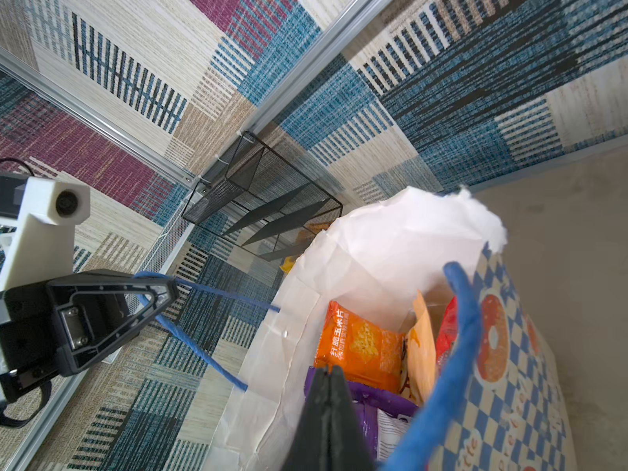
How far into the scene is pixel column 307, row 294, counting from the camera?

About 32 cm.

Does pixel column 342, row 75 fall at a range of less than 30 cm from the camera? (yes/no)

No.

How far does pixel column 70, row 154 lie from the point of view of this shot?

About 73 cm.

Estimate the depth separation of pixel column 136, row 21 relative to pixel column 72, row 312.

About 28 cm.

